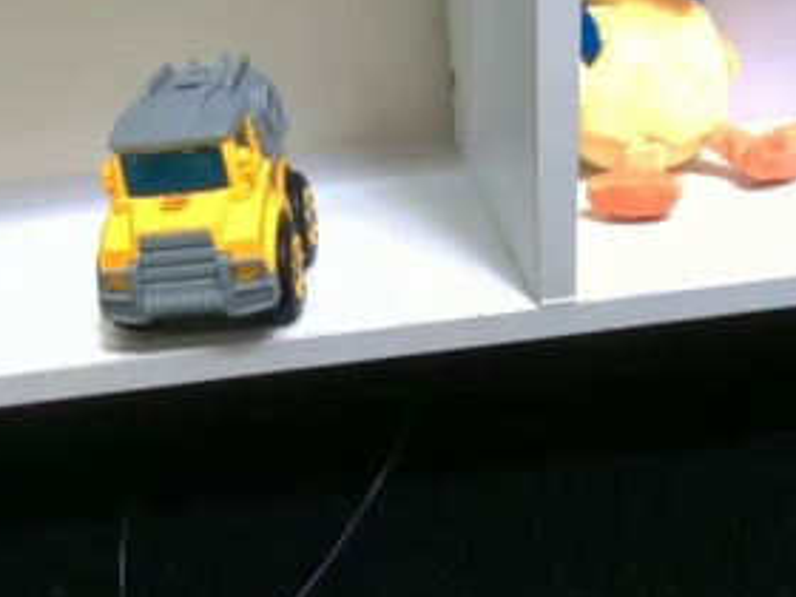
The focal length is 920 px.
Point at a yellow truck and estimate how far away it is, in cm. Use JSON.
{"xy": [206, 254], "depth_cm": 27.7}
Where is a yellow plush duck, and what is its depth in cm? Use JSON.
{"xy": [660, 63], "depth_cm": 34.0}
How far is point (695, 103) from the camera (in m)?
0.347
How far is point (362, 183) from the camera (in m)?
0.401
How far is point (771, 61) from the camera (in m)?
0.409
